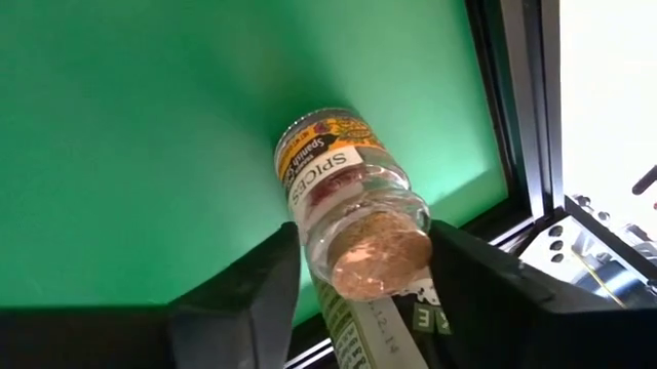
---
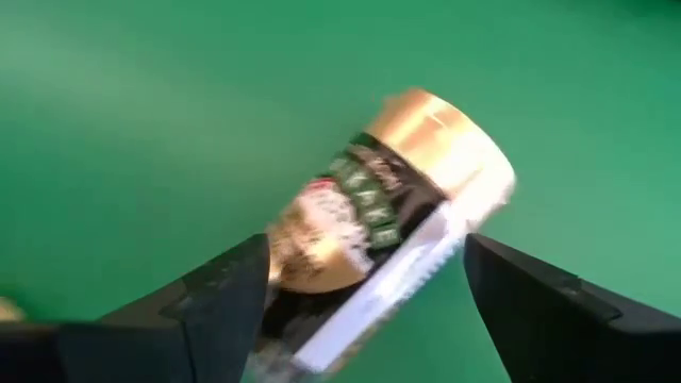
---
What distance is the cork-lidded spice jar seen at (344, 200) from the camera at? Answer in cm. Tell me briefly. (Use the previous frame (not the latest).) Approximately 9.7 cm.
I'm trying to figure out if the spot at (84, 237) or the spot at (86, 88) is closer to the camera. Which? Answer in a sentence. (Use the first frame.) The closer one is the spot at (86, 88).
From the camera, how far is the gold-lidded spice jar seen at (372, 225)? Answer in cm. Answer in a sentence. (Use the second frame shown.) The camera is 10.8 cm from the gold-lidded spice jar seen at (372, 225).
